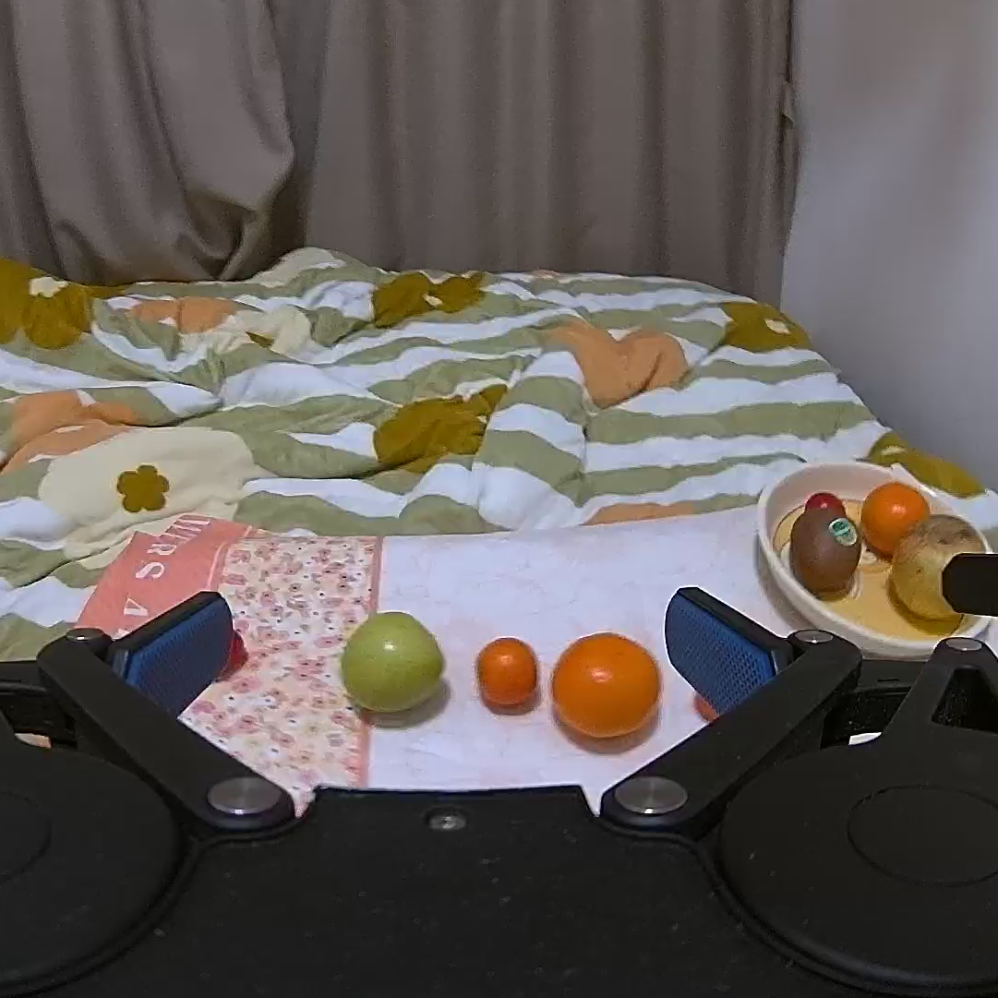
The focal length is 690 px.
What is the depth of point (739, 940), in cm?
4.1
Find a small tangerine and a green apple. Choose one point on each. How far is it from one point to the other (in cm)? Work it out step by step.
Small tangerine: at (506, 669), depth ≈ 35.4 cm
Green apple: at (392, 662), depth ≈ 34.4 cm
Difference across the image ≈ 6.0 cm
Depth difference = 35.4 − 34.4 = 1.0 cm
Total distance = √(difference across the image² + depth difference²) = √(6.0² + 1.0²) = 6.1 cm
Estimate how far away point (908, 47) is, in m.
0.858
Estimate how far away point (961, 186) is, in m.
0.829
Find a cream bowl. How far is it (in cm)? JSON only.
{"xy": [769, 523], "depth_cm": 45.5}
